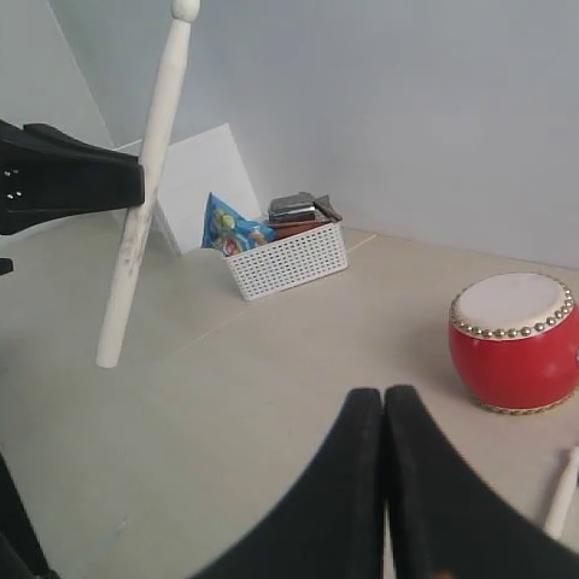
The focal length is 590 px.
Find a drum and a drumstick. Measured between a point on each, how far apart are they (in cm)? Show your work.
Drum: at (522, 355), depth ≈ 57.1 cm
Drumstick: at (171, 71), depth ≈ 34.6 cm
Offset across the image ≈ 32.7 cm
Depth offset = 57.1 - 34.6 = 22.5 cm
Straight-line distance = √(offset across the image² + depth offset²) = √(32.7² + 22.5²) = 39.7 cm
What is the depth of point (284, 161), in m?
1.353
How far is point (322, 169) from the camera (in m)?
1.244
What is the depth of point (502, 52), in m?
0.766
